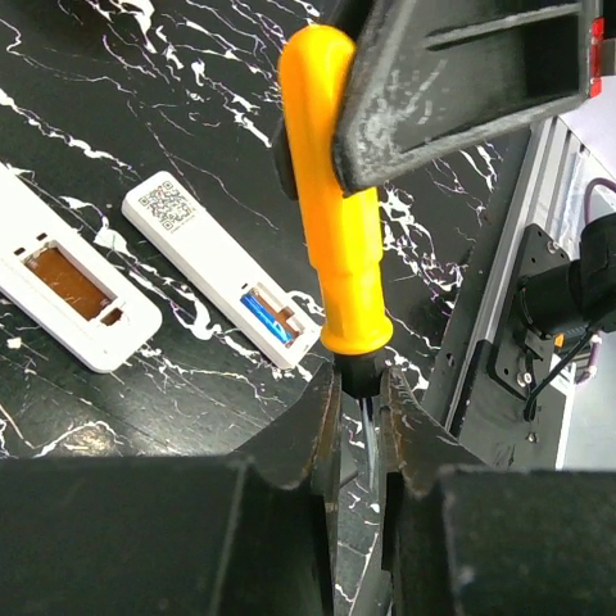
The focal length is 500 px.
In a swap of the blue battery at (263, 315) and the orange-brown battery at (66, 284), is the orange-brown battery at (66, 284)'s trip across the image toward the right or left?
right
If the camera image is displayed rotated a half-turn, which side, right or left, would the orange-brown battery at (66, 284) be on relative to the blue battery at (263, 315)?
right
